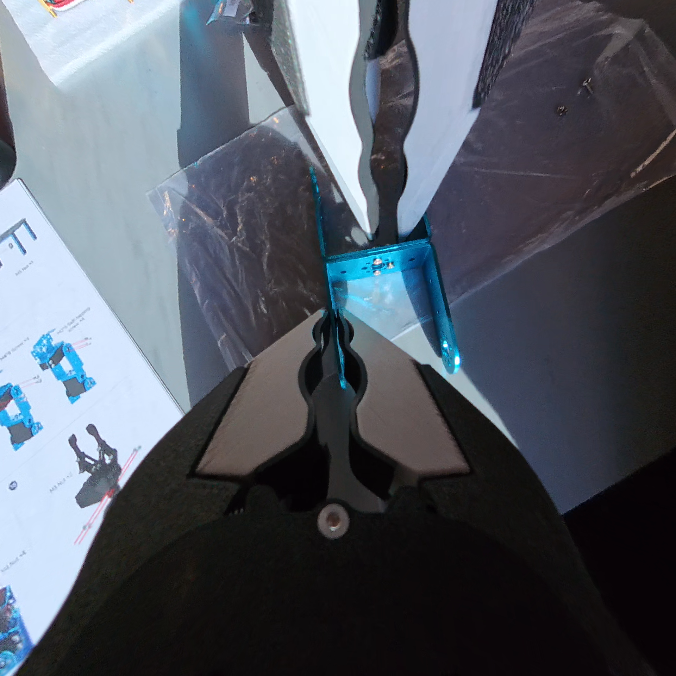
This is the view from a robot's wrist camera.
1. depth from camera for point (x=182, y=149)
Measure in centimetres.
Estimated at 20.3 centimetres.
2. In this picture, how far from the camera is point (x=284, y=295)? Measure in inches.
Roughly 6.7 inches.
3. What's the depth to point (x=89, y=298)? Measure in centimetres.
It's roughly 18.6 centimetres from the lens.
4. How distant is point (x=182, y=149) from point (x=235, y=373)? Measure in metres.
Close to 0.199 metres.
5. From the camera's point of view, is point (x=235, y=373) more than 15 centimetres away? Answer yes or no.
No
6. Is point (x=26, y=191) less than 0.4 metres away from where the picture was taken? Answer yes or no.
Yes
